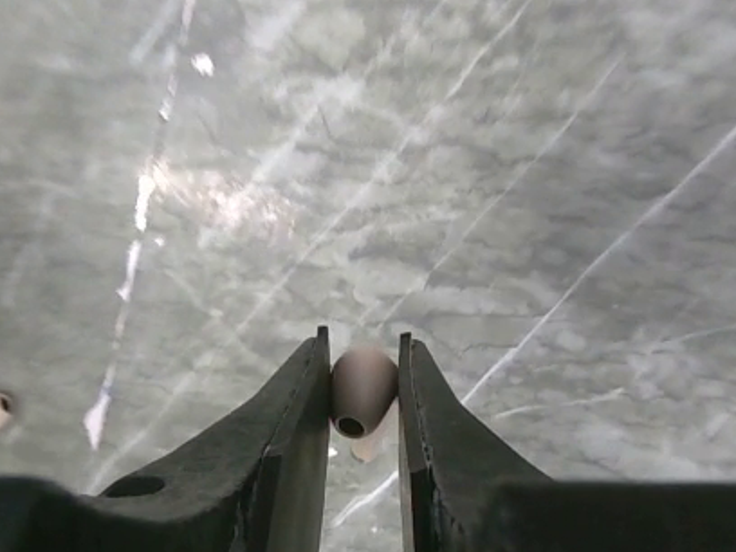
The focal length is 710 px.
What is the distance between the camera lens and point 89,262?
251 millimetres

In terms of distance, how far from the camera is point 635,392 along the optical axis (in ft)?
0.807

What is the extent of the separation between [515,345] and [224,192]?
0.112 m

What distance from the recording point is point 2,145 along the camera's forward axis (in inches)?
9.47

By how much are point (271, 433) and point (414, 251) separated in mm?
151

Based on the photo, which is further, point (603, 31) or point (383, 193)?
point (383, 193)

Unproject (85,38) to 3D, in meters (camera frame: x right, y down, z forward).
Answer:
(-0.090, -0.076, 0.227)

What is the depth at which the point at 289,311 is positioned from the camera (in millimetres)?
249

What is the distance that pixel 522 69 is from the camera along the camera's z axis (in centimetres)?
21.6

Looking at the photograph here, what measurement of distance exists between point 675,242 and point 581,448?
8.1cm

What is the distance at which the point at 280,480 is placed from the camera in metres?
0.079

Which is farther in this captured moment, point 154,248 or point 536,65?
point 154,248

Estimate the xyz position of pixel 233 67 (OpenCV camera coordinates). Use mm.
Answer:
(-42, -66, 225)

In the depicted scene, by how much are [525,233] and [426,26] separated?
0.240ft

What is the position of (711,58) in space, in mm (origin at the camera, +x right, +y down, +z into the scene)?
(104, -66, 210)

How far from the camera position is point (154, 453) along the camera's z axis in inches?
10.76

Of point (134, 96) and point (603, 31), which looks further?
point (134, 96)

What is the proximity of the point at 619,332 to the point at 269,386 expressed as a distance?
0.162 metres

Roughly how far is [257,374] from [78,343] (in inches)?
2.62

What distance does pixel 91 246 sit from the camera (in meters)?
0.249

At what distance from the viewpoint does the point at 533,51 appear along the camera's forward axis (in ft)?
0.704
